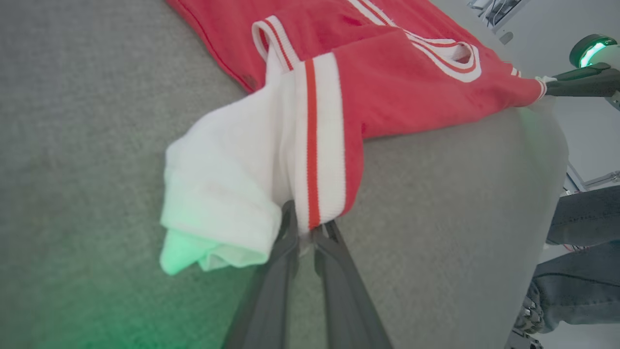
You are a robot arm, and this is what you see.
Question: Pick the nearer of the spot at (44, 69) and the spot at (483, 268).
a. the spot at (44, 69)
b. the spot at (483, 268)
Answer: a. the spot at (44, 69)

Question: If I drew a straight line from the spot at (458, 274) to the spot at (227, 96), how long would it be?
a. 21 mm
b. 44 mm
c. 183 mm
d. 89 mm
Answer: c. 183 mm

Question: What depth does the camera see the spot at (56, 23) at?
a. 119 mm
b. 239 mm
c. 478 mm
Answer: a. 119 mm

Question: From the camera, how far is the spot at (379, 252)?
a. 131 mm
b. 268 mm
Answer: a. 131 mm

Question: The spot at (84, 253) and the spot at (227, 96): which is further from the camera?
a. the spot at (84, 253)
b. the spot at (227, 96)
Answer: b. the spot at (227, 96)

